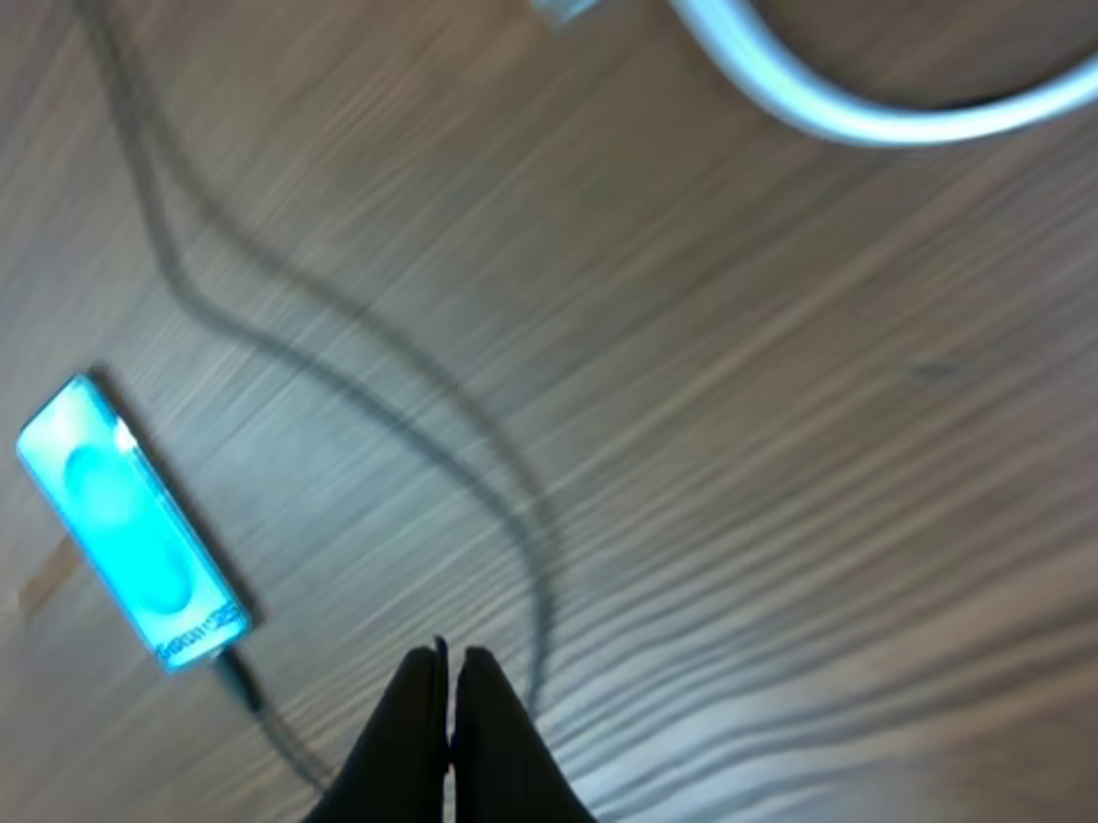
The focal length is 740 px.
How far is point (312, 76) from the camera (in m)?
0.269
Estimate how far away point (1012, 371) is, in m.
0.211
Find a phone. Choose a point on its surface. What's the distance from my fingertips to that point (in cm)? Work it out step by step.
Where the fingertips would meet: pixel (448, 681), depth ≈ 9.5 cm
Phone: pixel (78, 449), depth ≈ 35.8 cm
Ahead = object depth - fingertip depth = 35.8 - 9.5 = 26.3 cm
Right of the fingertips ≈ -17.9 cm
Down from the fingertips ≈ -1.6 cm
Straight-line distance = √(ahead² + right² + down²) = √(26.3² + (-17.9)² + (-1.6)²) = 31.9 cm
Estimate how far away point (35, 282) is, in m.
0.348
